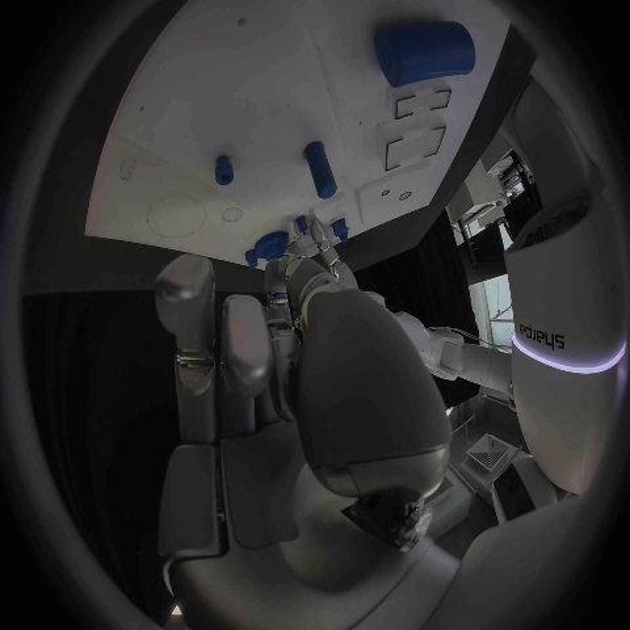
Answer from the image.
<question>which one is more distant point 227,148 or point 219,242</question>
<answer>Point 219,242, by depth.</answer>
<question>please estimate depth for point 419,227</question>
<answer>45.2 cm.</answer>
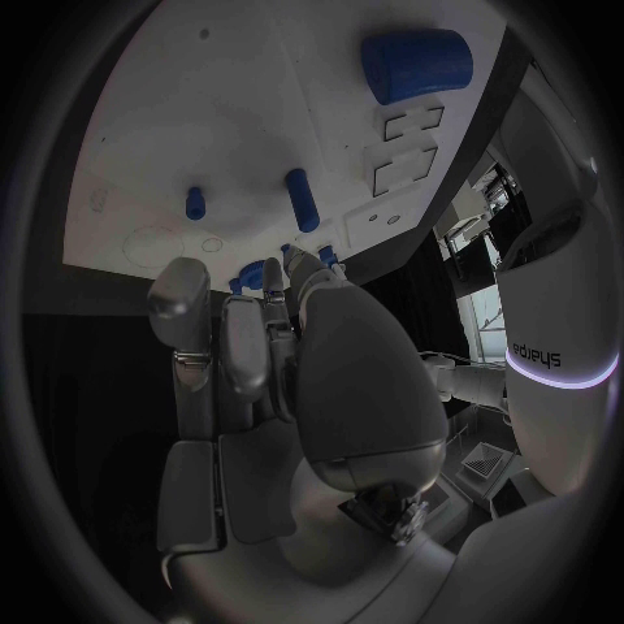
<question>which one is more distant point 419,154 or point 376,250</question>
<answer>Point 376,250, by depth.</answer>
<question>please estimate depth for point 254,276</question>
<answer>24.7 cm.</answer>
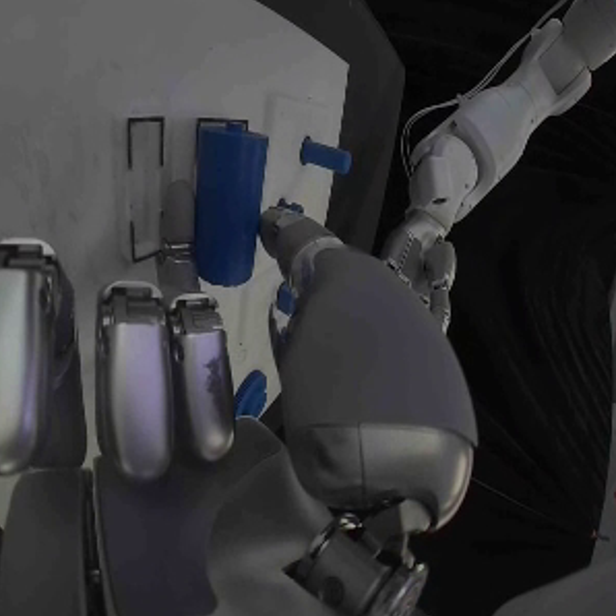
<question>which one is more distant point 366,67 or point 178,166</question>
<answer>Point 366,67, by depth.</answer>
<question>please estimate depth for point 435,48</question>
<answer>110.6 cm.</answer>
